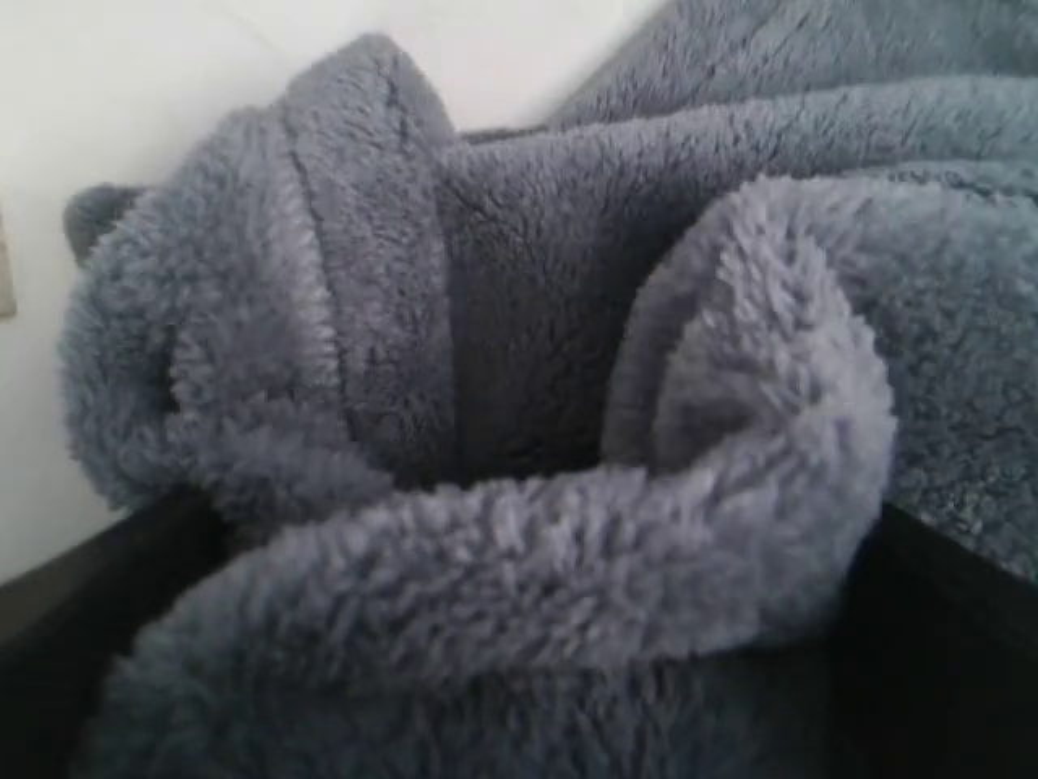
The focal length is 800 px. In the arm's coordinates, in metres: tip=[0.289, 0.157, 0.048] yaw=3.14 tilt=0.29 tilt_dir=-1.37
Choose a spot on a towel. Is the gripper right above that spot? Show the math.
Towel: pixel (488, 325)
Going straight down, the gripper lands at: (536, 487)
Offset right in the picture ~ -0.010 m
Offset up in the picture ~ 0.037 m
Picture right, in the arm's axes = (cos(yaw), sin(yaw)) = (cos(3.14), sin(3.14)) = (-1.000, 0.002)
Picture up, in the arm's axes = (-sin(yaw), cos(yaw)) = (-0.002, -1.000)
Move = offset right * picture right + offset up * picture up = -0.010 * (-1.000, 0.002) + 0.037 * (-0.002, -1.000) = (0.010, -0.037) m
New position = tip + move = (0.289, 0.157) + (0.010, -0.037) = (0.299, 0.120) m
Distance to move = sqrt(0.010**2 + (-0.037)**2) = 0.038 m
Lined up (within 0.02 m)? 0.038 >= 0.02, so no
